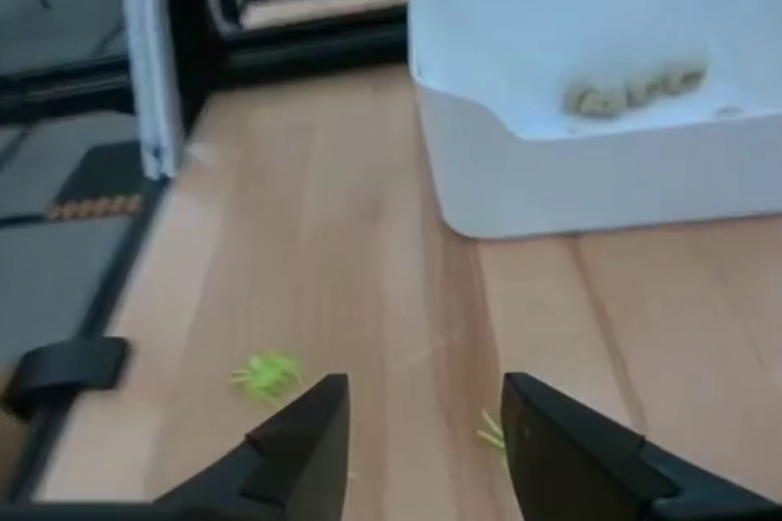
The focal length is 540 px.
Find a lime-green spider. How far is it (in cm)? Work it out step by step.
Position in the image: (263, 380)
Edge pixels: (249, 396), (286, 357)
Size in pixels = √((286 − 249)² + (396 − 357)²) = 54 px
Real size ≈ 2.2 cm
Distance from the camera = focal length × real size ÷ size in pixels = 540 × 2.2 ÷ 54 = 22.0 cm
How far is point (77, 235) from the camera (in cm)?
186.6
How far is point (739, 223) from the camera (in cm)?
24.9
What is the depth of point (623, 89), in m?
0.326
